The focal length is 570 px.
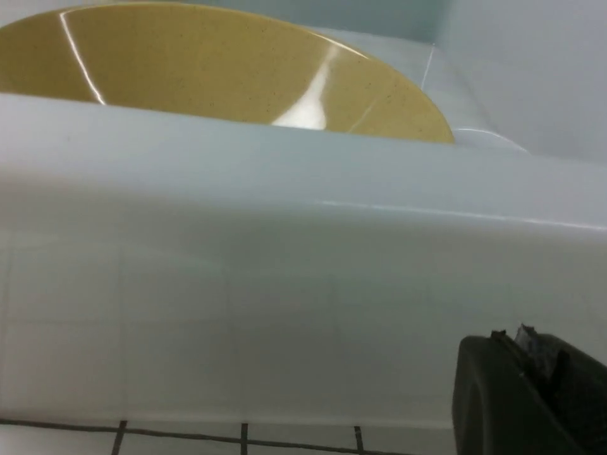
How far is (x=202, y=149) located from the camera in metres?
0.119

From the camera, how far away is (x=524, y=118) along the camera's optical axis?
44.9 cm

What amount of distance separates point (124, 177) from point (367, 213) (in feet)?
0.158

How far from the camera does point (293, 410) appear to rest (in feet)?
0.710

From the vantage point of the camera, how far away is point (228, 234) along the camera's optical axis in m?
0.114

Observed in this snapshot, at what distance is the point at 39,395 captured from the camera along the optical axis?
0.646 ft

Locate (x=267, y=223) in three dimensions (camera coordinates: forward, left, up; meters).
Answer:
(0.113, 0.007, 0.001)

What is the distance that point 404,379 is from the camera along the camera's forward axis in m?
0.194

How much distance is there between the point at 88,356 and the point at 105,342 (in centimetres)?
1.2

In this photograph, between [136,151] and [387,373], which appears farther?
[387,373]

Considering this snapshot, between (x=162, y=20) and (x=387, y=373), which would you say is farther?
(x=162, y=20)

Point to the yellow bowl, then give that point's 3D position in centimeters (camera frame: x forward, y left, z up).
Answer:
(202, 69), at (33.1, 5.8, 9.1)

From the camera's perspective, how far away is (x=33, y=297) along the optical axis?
0.146 m

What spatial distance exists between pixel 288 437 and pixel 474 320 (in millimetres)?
109

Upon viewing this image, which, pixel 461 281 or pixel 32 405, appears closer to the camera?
pixel 461 281

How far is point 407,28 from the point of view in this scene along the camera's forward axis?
0.603m

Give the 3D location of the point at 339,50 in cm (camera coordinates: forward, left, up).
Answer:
(33.5, -2.1, 10.3)

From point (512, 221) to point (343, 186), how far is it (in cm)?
3.6
